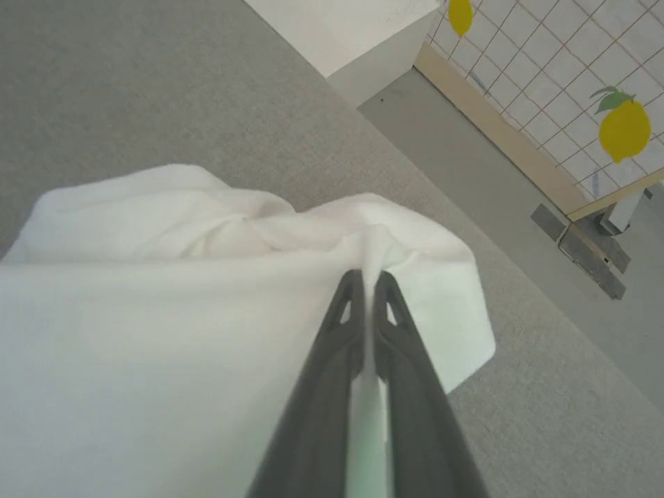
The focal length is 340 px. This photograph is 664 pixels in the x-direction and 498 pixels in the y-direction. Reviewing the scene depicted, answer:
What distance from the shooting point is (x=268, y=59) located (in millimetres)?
238

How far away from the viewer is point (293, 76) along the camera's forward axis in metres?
0.238

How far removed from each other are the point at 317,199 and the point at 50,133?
14.7 centimetres

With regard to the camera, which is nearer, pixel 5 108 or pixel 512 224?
pixel 5 108

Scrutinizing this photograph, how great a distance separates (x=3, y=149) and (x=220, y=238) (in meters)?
0.139

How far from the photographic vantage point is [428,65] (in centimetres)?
70.7

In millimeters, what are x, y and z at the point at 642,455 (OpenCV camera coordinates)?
(201, 135, 200)

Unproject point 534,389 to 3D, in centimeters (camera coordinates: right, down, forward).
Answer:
(12.3, 8.6, 19.8)

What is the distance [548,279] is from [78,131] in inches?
29.19

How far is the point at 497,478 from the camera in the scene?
6.88 inches

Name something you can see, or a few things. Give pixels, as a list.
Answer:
- white cloth [189, 303]

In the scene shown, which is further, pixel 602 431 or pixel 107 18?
pixel 107 18

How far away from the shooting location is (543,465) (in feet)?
0.600

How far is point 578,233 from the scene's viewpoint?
69.5cm

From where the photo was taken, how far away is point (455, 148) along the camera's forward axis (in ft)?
2.321

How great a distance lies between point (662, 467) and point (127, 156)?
0.384m

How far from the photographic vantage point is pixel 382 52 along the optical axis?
583 millimetres

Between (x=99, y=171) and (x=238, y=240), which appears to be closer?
(x=238, y=240)
